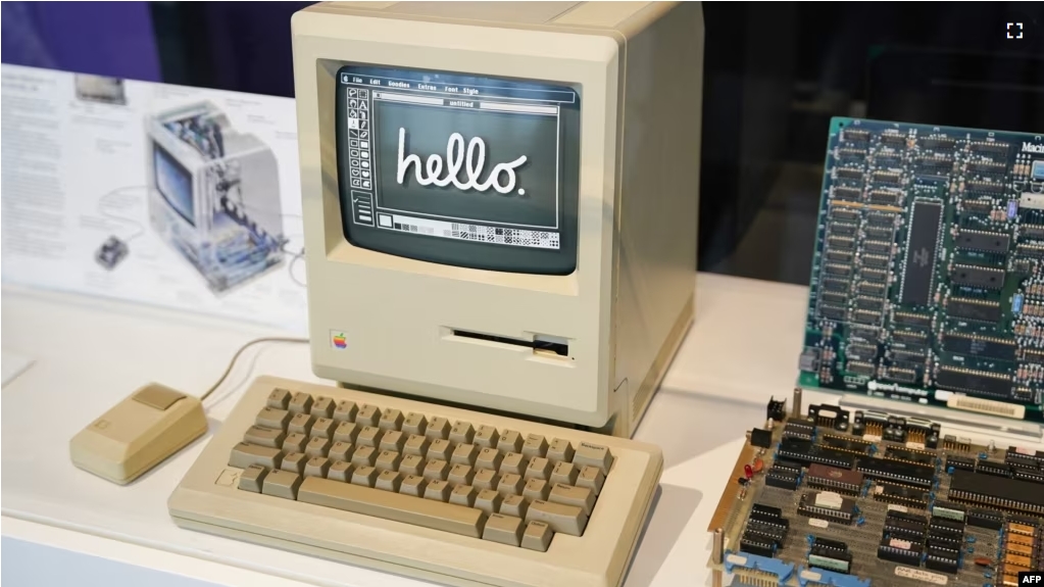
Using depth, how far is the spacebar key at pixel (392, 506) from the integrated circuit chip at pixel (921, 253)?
0.44 metres.
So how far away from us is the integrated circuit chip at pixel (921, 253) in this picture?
1.29 metres.
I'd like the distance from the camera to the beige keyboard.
1.18 metres.
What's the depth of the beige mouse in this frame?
1.26 metres.
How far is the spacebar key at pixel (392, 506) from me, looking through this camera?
1.16 metres.
